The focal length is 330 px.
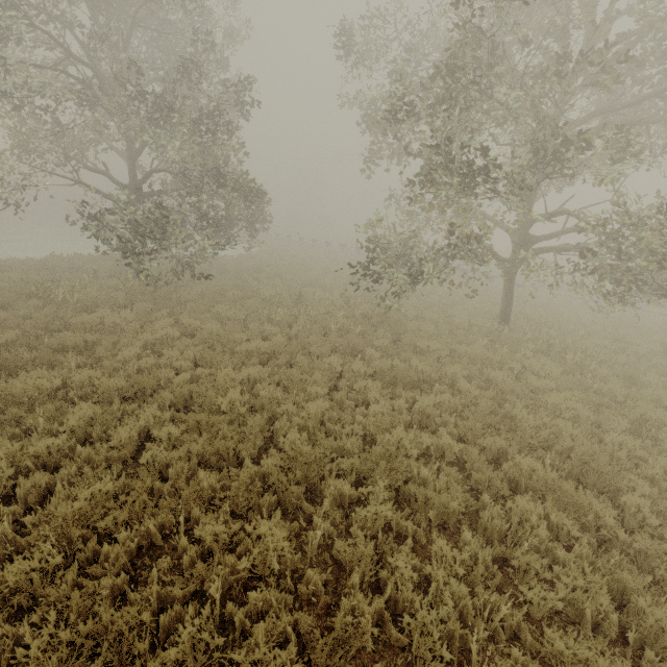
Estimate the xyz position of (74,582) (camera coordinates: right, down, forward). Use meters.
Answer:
(-2.71, 2.60, 3.49)

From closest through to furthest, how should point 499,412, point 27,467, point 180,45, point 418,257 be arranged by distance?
1. point 27,467
2. point 499,412
3. point 418,257
4. point 180,45

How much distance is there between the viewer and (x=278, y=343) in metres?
9.59

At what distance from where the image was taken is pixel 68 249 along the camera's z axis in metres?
25.0

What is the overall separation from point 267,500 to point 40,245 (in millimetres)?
32646

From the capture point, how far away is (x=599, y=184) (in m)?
8.35

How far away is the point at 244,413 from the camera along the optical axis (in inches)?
259

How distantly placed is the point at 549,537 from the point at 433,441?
2.05 meters

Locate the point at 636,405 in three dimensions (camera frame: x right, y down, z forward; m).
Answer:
(7.43, 1.78, 8.18)

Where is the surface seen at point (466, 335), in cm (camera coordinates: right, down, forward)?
(468, 6, 1176)

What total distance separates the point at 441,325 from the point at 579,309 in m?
10.9

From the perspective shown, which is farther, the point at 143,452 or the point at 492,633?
the point at 143,452

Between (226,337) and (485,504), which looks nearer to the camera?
(485,504)

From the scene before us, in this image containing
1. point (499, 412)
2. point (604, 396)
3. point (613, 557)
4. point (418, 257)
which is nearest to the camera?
point (613, 557)

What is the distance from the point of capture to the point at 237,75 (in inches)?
656

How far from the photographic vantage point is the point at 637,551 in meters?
4.34

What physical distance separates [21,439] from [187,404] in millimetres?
2568

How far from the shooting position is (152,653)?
3146mm

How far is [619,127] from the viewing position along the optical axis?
7852mm

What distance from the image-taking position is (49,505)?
13.7 feet

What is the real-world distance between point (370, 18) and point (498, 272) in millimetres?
20415

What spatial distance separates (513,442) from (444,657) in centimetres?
361

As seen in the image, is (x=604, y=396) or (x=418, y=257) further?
(x=418, y=257)
